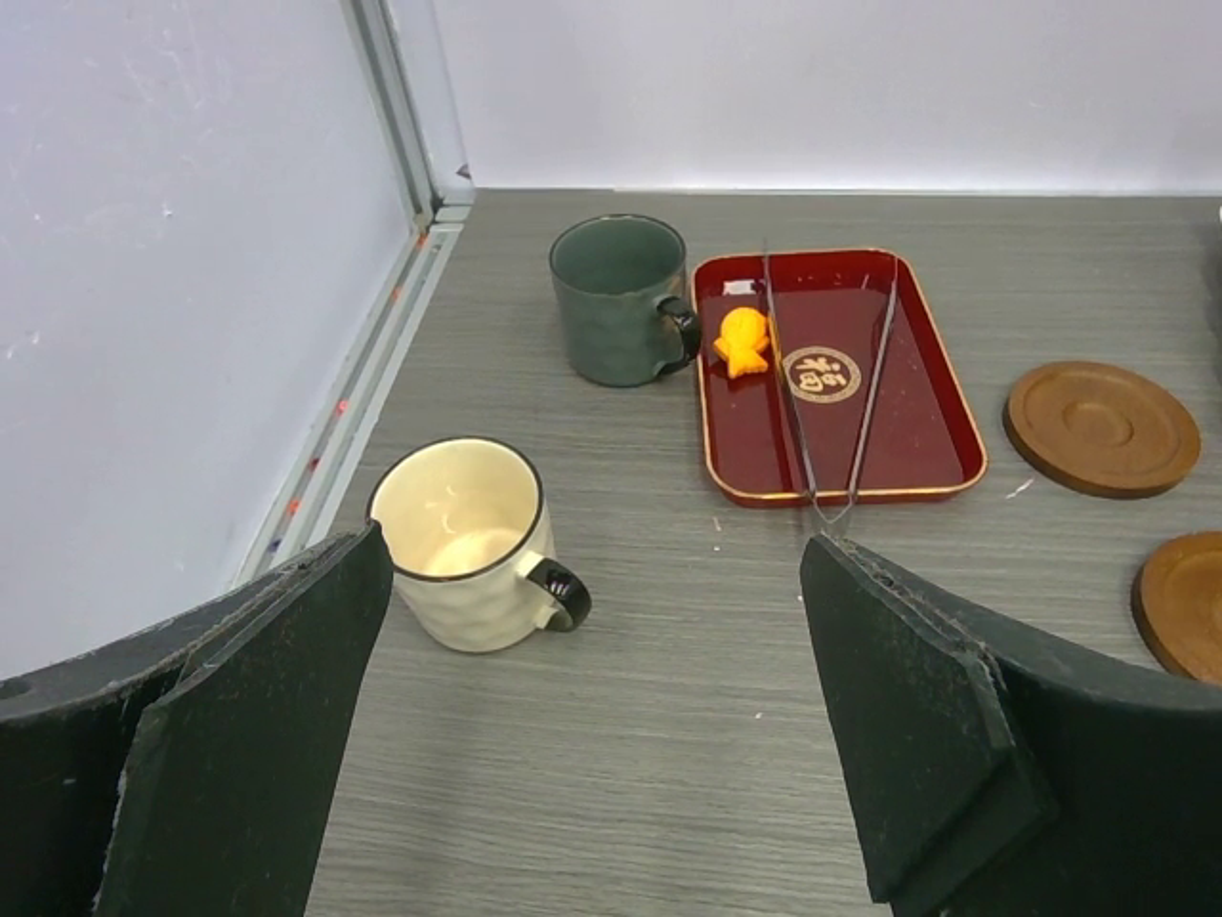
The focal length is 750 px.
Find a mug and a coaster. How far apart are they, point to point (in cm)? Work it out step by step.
Mug: at (461, 507), depth ≈ 41.7 cm
Coaster: at (1096, 428), depth ≈ 46.7 cm
Difference in the image plane ≈ 39.1 cm
Depth difference = 46.7 - 41.7 = 5.0 cm
Total distance = sqrt(difference in the image plane^2 + depth difference^2) = sqrt(39.1^2 + 5.0^2) = 39.4 cm
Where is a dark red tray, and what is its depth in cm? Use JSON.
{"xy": [829, 295], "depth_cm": 57.2}
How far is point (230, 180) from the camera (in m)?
0.48
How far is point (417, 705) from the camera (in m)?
0.39
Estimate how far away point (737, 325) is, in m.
0.53
